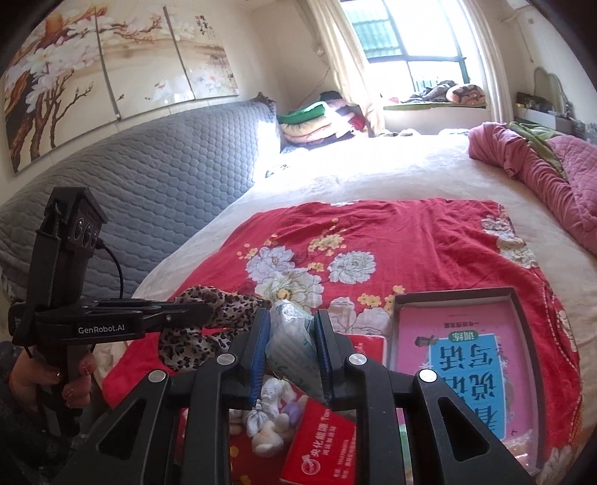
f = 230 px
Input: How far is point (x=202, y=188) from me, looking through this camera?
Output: 1010 millimetres
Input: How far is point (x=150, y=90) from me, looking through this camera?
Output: 867 millimetres
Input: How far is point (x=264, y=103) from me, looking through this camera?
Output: 1665 millimetres
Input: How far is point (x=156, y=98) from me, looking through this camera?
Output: 915 millimetres
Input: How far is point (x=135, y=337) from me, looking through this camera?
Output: 118 millimetres
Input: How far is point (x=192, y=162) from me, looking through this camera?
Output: 971 millimetres
